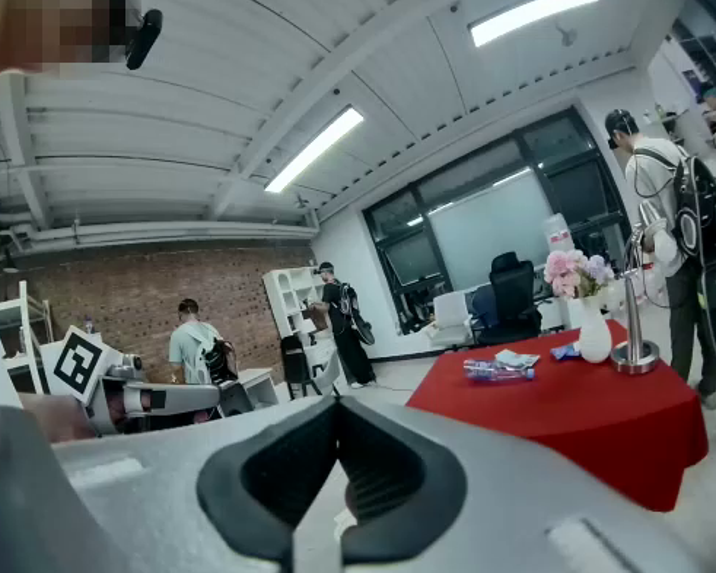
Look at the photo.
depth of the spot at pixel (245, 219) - 3.05m
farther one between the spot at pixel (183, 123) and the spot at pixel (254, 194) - the spot at pixel (254, 194)
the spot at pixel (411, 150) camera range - 2.79m
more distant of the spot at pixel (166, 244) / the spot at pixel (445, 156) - the spot at pixel (445, 156)
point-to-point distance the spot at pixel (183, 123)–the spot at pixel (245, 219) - 1.91m
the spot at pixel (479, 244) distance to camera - 2.90m
